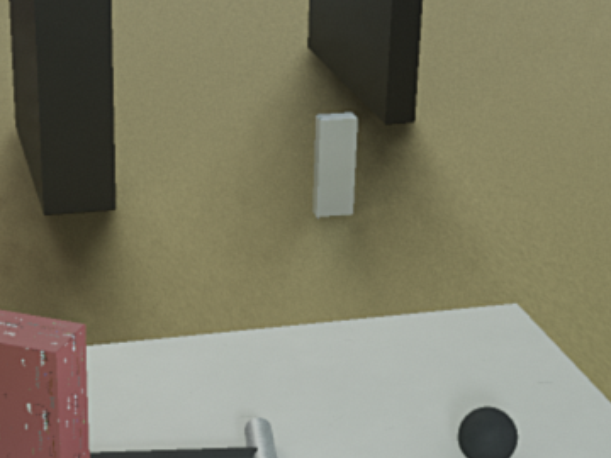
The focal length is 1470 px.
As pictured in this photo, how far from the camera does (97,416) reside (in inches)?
57.39

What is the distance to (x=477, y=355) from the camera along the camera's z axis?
1.605 m

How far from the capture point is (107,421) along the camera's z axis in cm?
144.9

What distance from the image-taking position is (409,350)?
161.1 centimetres

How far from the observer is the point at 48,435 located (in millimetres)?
1189
